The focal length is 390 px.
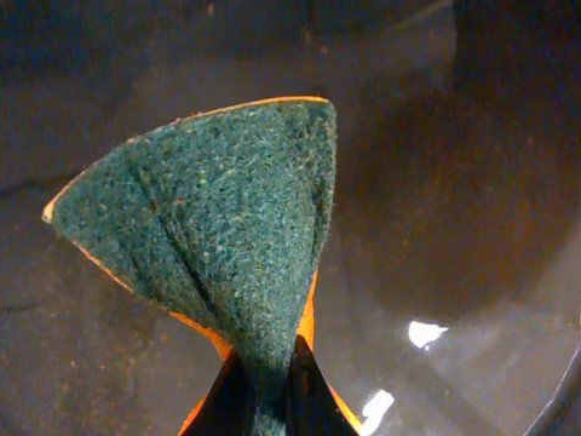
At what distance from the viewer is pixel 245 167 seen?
8.1 centimetres

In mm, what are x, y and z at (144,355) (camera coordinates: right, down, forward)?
(-59, 55, 156)

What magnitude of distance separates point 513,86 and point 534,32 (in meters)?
0.029

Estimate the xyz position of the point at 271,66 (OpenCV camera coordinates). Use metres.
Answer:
(-0.008, -0.062, 0.159)

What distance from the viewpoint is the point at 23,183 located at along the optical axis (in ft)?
0.442

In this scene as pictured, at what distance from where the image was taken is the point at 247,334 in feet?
0.249

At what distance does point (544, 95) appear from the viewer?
0.204 metres

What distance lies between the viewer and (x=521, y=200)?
20.8cm

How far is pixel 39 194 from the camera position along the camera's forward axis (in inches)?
5.38

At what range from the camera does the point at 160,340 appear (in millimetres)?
157

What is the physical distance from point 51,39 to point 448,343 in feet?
0.719

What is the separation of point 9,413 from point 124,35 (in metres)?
0.146

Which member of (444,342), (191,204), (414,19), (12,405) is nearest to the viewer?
(191,204)

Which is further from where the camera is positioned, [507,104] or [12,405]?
[507,104]

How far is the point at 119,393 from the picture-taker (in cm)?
15.4

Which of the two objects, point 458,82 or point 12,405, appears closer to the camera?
point 12,405

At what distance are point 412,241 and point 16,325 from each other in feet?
0.554
